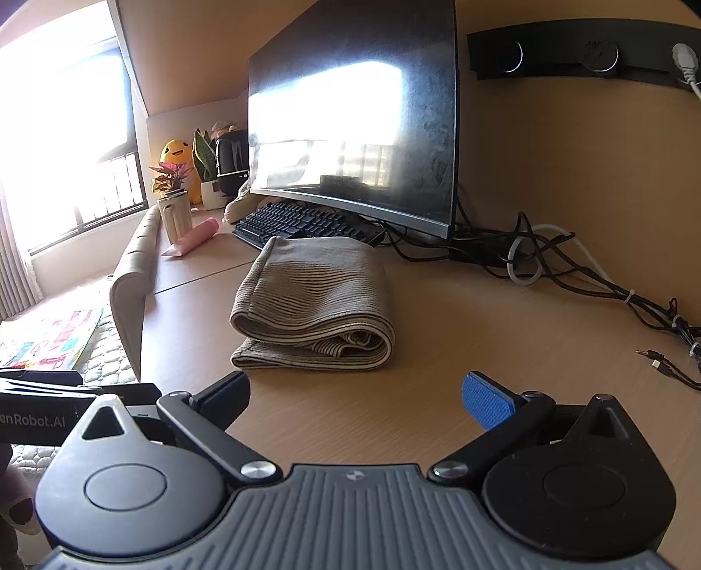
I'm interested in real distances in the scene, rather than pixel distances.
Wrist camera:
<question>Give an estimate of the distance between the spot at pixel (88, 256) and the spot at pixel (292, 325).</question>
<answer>The real-world distance between the spot at pixel (88, 256) and the spot at pixel (292, 325) is approximately 100.9 in.</answer>
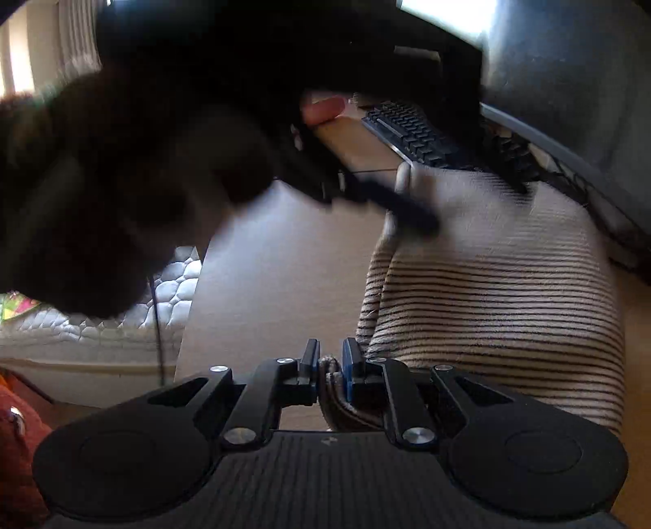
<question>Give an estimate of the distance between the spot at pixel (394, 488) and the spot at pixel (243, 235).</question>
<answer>The real-world distance between the spot at pixel (394, 488) and the spot at pixel (243, 235) is approximately 11.6 in.</answer>
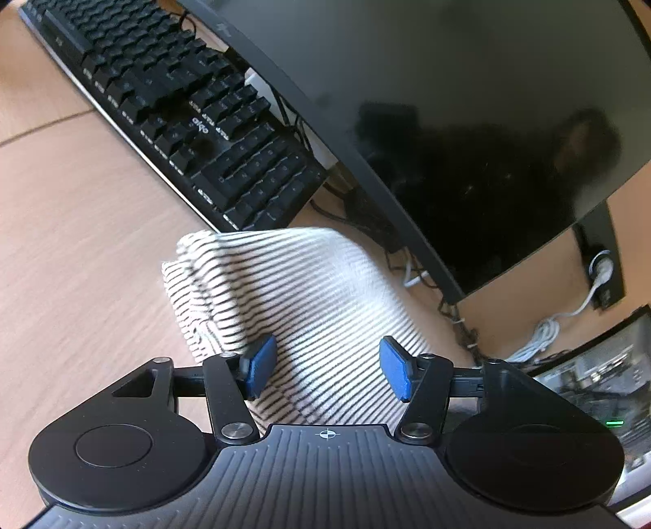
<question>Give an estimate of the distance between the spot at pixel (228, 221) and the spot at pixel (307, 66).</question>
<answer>The real-world distance between the spot at pixel (228, 221) and the spot at pixel (307, 66) is approximately 5.6 in.</answer>
